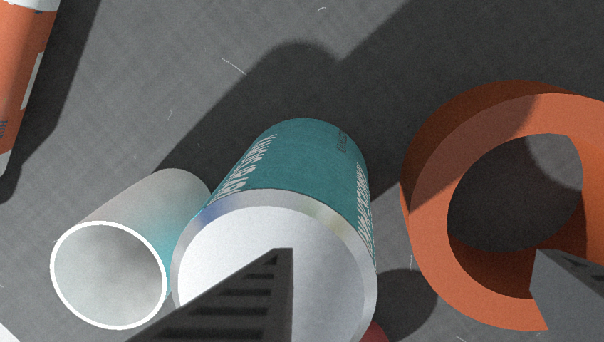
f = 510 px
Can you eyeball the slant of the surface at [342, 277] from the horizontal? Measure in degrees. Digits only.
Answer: 0
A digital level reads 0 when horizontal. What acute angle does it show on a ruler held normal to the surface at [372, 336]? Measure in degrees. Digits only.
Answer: 20
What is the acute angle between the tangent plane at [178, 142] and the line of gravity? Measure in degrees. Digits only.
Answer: 90
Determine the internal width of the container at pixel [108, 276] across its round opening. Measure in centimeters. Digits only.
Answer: 4.6
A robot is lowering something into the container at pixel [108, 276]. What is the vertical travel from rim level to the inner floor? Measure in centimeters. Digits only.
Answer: 8.0
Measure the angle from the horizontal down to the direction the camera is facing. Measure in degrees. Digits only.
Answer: 73
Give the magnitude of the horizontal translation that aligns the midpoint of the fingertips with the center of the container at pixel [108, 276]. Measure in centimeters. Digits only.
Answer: 12.0
